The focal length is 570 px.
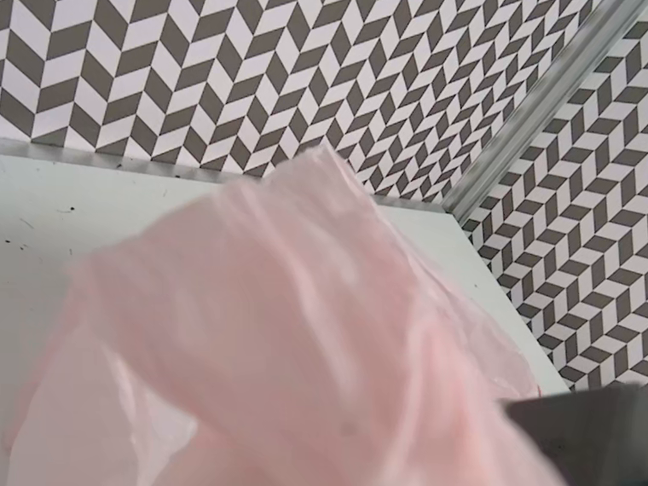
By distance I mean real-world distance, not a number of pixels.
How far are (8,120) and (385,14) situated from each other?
32.1 centimetres

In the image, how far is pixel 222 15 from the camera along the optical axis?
0.475 metres

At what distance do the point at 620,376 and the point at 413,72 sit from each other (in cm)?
40.8

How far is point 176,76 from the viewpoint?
485 millimetres

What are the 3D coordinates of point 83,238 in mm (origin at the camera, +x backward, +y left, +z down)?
(-403, 165, 1)

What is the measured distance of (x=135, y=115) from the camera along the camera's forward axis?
1.603 feet

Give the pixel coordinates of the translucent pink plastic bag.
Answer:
[287,386]

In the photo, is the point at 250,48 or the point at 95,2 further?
the point at 250,48

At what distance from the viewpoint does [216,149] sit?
1.826 ft

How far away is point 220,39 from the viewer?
1.598 ft

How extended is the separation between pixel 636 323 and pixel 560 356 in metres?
0.096

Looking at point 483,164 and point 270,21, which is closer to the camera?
point 270,21

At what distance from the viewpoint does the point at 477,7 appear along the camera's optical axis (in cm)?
61.0

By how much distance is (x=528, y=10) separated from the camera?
65.1cm

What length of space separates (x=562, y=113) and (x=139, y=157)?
50.9cm

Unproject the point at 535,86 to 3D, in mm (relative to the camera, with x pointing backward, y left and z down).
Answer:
(-744, -252, -163)

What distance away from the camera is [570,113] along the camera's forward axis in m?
0.745

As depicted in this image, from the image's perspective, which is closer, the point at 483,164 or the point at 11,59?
the point at 11,59
